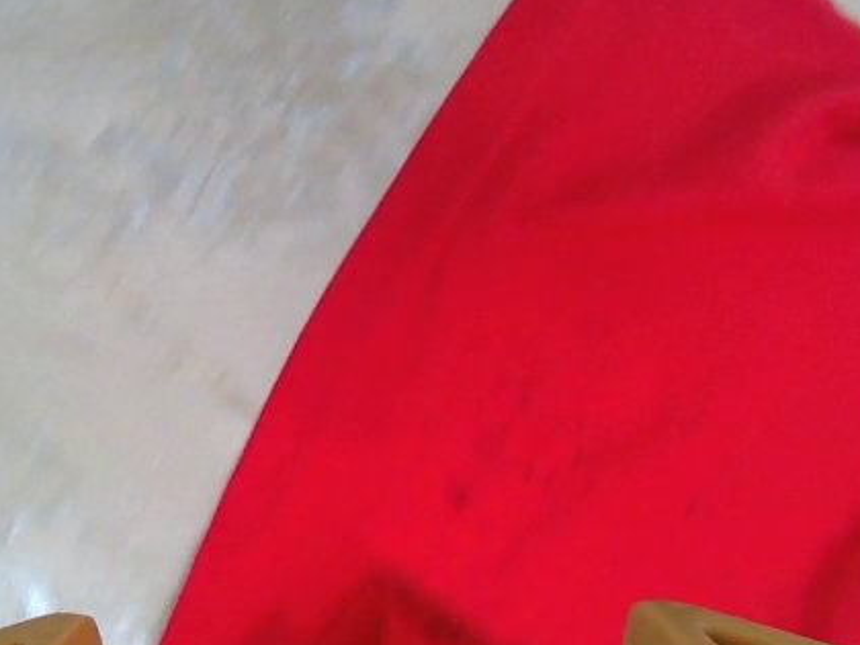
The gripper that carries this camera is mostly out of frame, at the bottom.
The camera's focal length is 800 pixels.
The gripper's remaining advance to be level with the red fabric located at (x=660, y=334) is 13.8 cm.
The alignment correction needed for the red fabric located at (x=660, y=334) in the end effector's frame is 8.7 cm to the right and 2.4 cm down.
